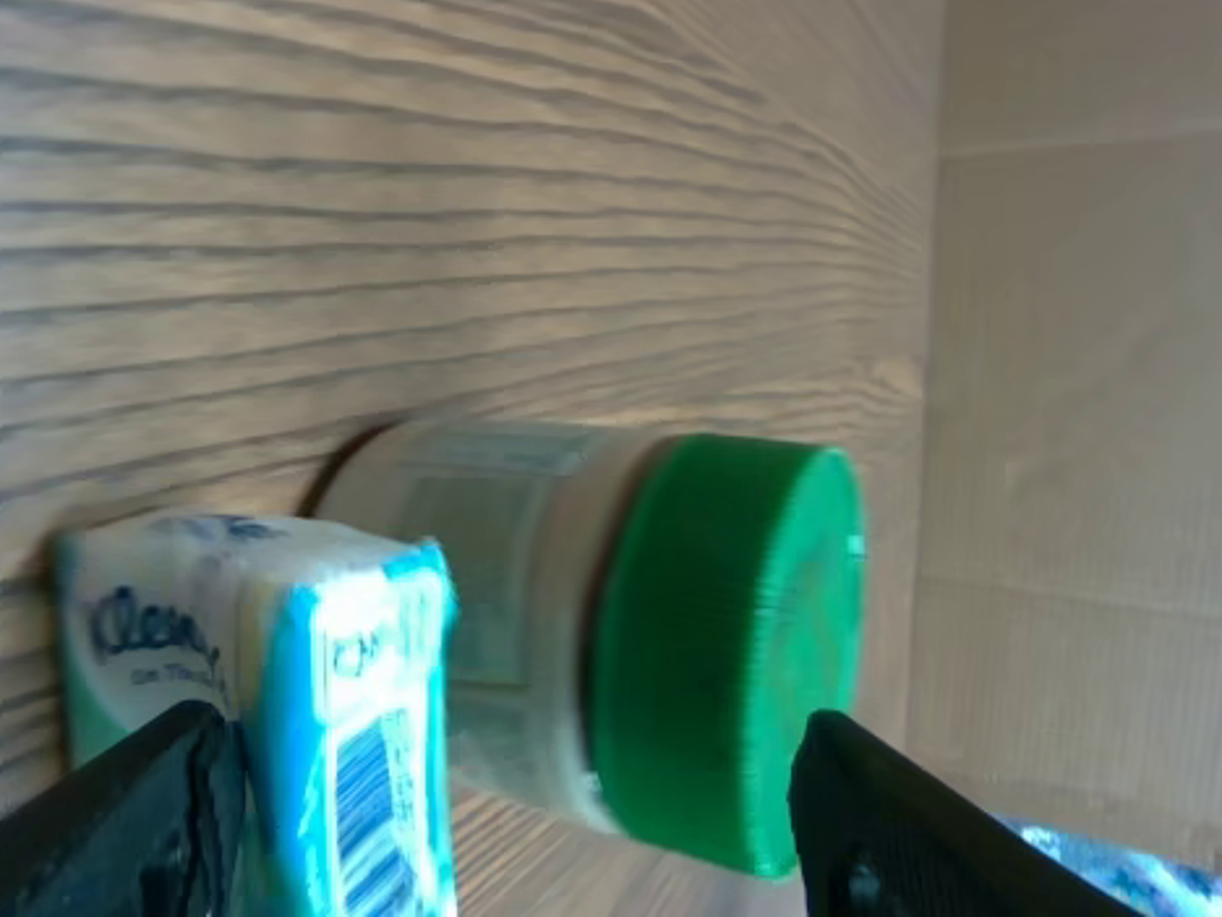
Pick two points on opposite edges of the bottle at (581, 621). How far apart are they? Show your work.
Physical span ≈ 6.0 cm
Endpoints: (562, 816), (601, 429)
Span in the image = √((601 − 562)² + (816 − 429)²) = 389 px
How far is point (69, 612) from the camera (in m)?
0.115
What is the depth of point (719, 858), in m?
0.115
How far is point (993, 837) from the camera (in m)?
0.065
